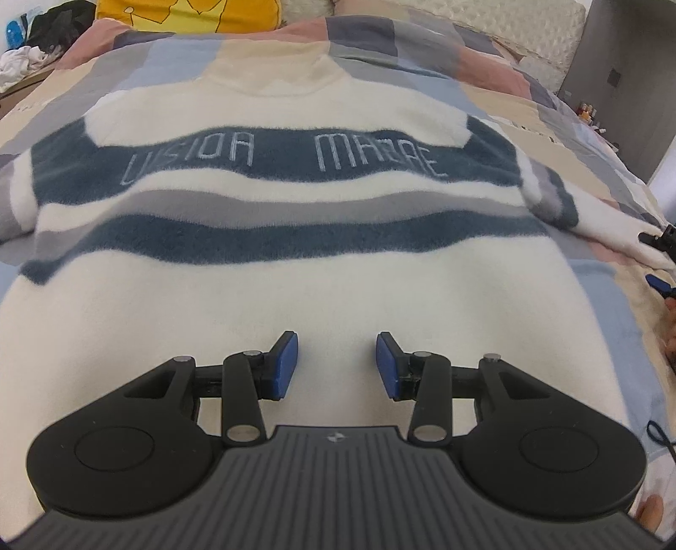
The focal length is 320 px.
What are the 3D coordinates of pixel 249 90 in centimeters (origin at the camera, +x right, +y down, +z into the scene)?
(-11.5, -22.5, 35.3)

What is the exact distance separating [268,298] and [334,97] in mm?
302

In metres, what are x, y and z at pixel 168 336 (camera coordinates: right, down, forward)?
(-0.087, 0.036, 0.142)

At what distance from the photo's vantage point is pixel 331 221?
22.1cm

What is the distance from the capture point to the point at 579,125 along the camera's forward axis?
2.323 feet

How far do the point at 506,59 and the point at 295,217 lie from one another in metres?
1.049

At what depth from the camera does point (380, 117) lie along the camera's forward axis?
1.145 ft

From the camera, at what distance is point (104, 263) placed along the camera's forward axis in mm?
150

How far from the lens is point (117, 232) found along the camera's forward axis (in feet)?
0.545

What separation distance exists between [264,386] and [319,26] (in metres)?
0.813

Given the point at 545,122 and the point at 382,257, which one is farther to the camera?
the point at 545,122

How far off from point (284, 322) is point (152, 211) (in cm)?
11.7

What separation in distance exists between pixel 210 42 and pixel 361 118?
50.1 centimetres

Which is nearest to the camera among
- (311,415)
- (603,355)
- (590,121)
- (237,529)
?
(237,529)

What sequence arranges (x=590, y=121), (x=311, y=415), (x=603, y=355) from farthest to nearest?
1. (x=590, y=121)
2. (x=603, y=355)
3. (x=311, y=415)

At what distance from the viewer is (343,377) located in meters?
0.149

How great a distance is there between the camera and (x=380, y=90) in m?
0.390

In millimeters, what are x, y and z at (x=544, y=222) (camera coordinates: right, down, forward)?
(250, -53, 326)

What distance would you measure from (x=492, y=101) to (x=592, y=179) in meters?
0.299

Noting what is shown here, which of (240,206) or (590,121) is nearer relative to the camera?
(240,206)

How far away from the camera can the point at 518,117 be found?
1.966 feet

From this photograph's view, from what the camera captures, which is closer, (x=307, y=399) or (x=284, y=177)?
(x=307, y=399)

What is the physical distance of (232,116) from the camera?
1.001 feet
